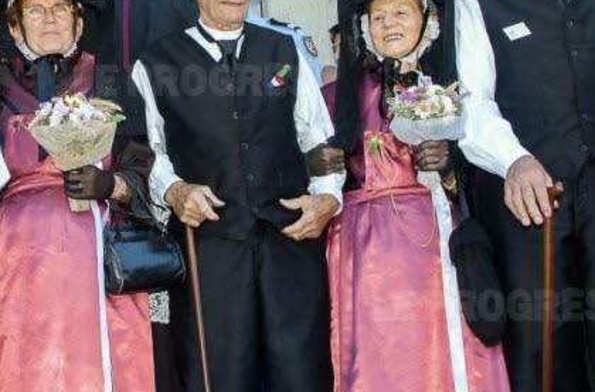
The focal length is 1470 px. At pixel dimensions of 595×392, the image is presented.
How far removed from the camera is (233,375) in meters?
4.25

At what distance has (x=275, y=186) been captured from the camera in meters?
4.45

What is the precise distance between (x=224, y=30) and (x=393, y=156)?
0.69 metres

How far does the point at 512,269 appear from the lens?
435cm

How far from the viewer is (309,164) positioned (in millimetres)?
4506

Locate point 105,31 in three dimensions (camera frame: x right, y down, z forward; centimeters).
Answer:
(-61, -53, 468)

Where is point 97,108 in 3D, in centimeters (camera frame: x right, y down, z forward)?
(-58, -25, 422)

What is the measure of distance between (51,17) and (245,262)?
0.99 metres

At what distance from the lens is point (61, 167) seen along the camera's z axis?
166 inches

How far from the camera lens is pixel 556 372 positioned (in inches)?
170

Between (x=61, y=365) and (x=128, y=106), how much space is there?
85 centimetres

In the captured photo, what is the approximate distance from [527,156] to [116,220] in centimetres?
123

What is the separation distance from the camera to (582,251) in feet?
14.4

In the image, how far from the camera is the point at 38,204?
4.37 metres

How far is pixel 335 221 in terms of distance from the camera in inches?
180

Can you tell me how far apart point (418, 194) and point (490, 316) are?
469 mm

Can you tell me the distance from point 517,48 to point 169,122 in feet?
3.59

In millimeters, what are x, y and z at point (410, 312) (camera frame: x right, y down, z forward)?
(330, 342, 4351)
